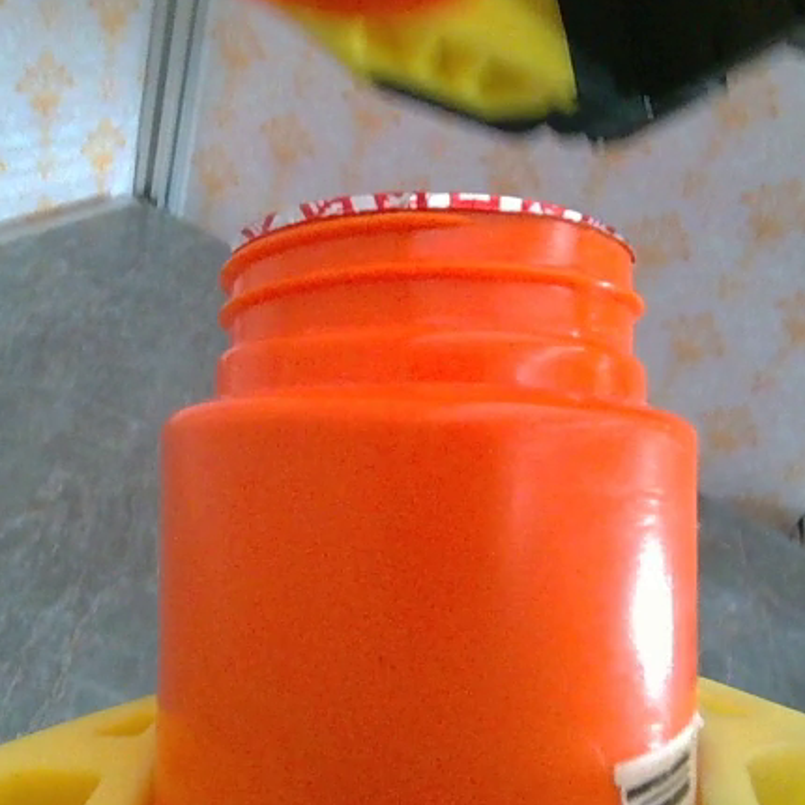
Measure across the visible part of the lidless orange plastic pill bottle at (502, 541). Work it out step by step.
Actual size: about 4.5 cm
Opposite edges: (163, 541), (693, 541)
Apparent size = 693 - 163 = 530 px
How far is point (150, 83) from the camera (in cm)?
69.7
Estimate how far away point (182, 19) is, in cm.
66.3
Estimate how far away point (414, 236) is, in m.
0.061
